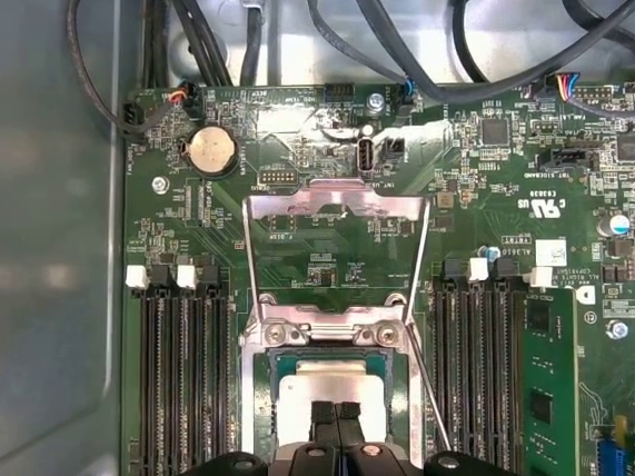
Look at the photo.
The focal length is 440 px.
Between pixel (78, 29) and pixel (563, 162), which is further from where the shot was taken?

pixel (563, 162)

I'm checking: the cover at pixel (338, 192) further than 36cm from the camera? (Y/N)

N.

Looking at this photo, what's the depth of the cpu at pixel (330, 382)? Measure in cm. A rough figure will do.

17

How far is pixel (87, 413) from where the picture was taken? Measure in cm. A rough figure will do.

16

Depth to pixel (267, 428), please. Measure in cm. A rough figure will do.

18

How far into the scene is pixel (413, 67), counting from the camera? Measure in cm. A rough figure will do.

16

